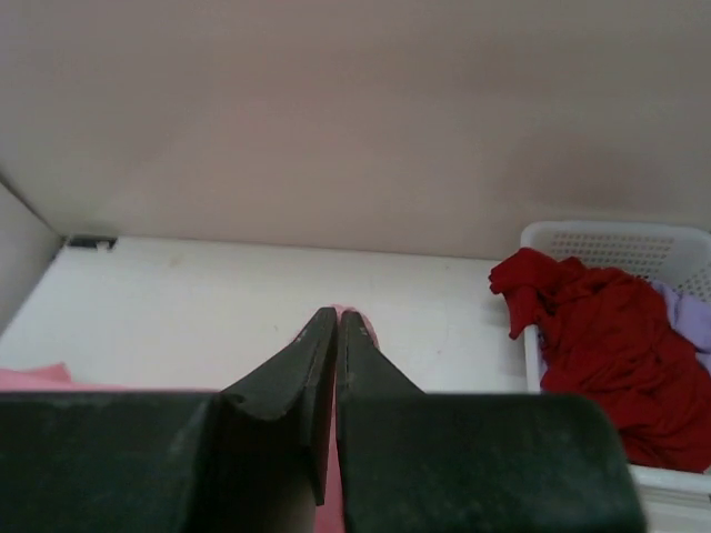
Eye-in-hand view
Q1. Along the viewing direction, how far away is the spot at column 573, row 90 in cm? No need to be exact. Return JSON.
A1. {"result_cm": 48}

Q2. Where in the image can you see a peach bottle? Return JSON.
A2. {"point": null}

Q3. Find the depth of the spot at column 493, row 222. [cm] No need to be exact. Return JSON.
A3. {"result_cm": 66}

